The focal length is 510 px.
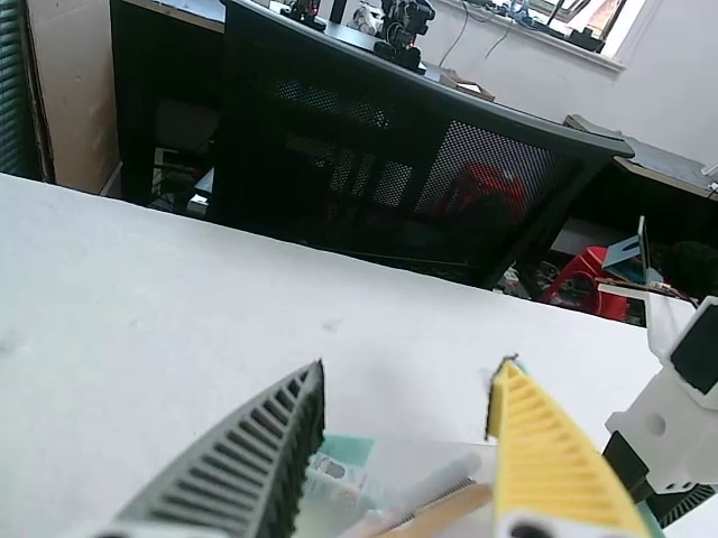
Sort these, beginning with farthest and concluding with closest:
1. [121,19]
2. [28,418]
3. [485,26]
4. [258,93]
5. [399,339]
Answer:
[485,26] → [121,19] → [258,93] → [399,339] → [28,418]

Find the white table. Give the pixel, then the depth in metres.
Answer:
[135,314], 0.373 metres

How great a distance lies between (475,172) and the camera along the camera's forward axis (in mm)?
681

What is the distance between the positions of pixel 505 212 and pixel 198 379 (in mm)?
517

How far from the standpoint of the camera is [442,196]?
69.4 centimetres

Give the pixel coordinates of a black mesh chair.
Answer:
(449,192)

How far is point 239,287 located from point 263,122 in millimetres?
270

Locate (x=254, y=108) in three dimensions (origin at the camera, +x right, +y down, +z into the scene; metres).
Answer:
(-0.127, -0.190, 0.608)

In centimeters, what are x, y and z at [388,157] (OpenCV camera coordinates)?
(3.8, -14.2, 65.9)

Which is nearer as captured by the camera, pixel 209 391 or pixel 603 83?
pixel 209 391

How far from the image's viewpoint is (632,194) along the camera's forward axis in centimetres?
201.7

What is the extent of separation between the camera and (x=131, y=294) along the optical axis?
1.277ft

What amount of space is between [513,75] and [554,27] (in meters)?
0.26

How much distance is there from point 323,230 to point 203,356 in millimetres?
385

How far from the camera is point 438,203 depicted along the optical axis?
2.301 feet

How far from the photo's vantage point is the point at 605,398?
1.458ft

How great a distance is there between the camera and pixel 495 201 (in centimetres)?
70.7

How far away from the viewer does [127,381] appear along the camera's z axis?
12.72 inches
